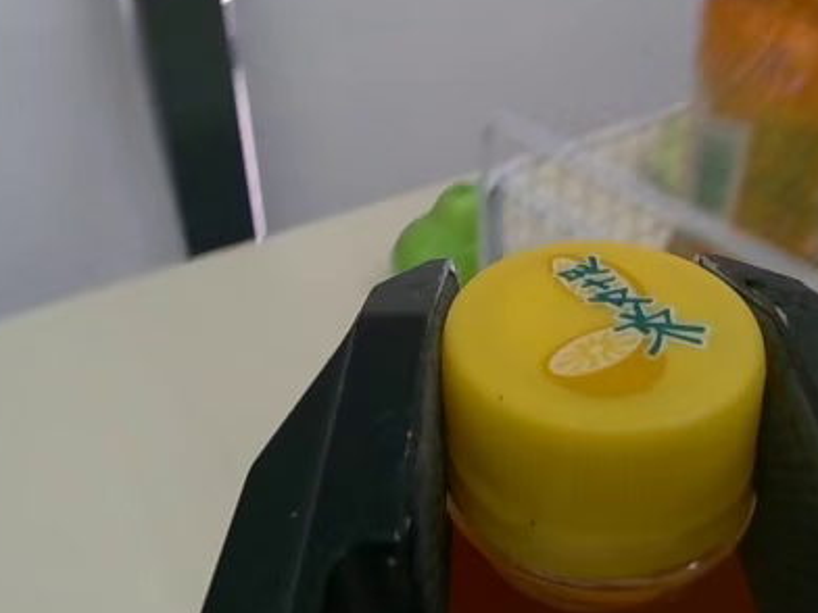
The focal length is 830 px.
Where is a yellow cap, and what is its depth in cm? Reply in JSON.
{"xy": [602, 363], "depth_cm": 7.4}
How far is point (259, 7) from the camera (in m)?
0.697
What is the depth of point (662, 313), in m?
0.080
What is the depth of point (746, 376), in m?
0.072
